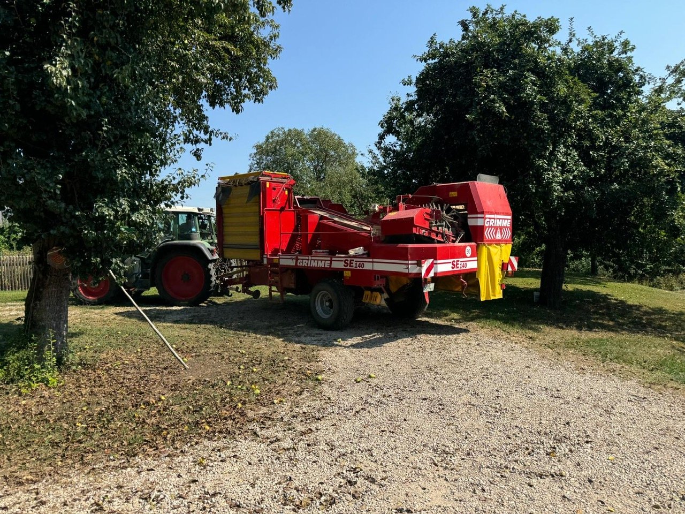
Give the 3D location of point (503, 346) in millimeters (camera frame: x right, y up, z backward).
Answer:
(2519, -1404, -7605)

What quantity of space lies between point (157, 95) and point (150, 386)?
3.39 metres

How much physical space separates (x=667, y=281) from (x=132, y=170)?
24.7 m

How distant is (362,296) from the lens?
8.52m

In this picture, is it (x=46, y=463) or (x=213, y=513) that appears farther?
(x=46, y=463)

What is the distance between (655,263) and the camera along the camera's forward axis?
15.2 metres

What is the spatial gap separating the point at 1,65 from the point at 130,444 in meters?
3.54

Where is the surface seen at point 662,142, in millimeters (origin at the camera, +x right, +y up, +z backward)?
(6565, 2357, -9969)

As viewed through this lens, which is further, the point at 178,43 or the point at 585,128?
the point at 585,128

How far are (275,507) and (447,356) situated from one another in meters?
4.20

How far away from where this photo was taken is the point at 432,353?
7.09m

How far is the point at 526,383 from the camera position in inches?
225

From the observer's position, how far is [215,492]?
3352 millimetres

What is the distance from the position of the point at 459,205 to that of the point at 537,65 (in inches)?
167

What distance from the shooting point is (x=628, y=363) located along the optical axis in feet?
22.2

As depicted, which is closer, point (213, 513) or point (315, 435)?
point (213, 513)

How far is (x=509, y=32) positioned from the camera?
35.0ft

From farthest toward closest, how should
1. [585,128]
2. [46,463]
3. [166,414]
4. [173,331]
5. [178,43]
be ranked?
[585,128] > [173,331] > [178,43] > [166,414] > [46,463]

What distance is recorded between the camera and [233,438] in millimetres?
4191

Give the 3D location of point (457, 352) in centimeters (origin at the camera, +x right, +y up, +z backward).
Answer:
(170, -140, -714)

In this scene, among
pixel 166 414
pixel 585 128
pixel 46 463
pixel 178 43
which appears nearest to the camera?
pixel 46 463

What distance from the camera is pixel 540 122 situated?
31.4 ft

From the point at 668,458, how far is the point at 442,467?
1.87 meters
